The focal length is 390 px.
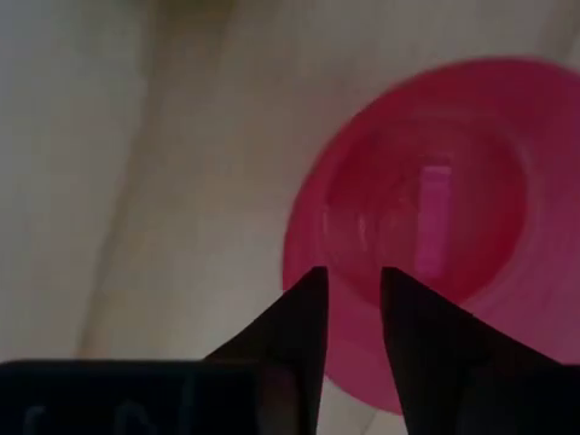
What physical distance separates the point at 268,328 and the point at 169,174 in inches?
3.67

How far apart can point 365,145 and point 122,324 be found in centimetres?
12.1

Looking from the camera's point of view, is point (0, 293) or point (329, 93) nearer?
point (329, 93)

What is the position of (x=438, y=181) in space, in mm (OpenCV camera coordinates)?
(58, -14, 149)

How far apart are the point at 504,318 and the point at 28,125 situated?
20.3cm

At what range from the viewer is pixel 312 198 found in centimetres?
15.1

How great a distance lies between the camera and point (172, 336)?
0.553ft

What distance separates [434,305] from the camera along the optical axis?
0.255 ft

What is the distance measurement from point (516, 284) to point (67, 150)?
18.7cm

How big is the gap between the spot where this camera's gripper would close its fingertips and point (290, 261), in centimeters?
5.4

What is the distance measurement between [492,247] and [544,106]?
0.059 meters

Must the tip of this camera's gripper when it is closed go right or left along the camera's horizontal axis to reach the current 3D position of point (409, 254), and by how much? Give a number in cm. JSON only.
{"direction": "right", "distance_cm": 2.9}

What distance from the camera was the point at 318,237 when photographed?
15.6cm

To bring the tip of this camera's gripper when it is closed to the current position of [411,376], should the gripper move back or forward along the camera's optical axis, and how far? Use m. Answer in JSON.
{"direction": "back", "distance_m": 0.029}

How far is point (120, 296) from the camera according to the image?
16.2 centimetres

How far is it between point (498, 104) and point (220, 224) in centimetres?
11.5

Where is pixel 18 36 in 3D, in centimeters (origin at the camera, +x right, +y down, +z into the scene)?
(-8.6, -5.7, 13.2)

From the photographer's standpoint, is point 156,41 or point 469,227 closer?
point 156,41

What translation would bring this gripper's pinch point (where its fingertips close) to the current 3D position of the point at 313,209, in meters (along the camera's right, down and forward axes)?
(-0.010, -0.024, 0.044)

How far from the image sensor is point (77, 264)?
15.7 centimetres

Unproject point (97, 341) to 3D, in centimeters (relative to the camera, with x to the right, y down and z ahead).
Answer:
(-7.9, 5.1, 16.8)

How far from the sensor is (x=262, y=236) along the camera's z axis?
0.155 metres

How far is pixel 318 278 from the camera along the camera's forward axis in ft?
0.314

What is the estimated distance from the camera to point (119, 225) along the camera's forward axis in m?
0.152

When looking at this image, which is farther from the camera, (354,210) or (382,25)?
(354,210)
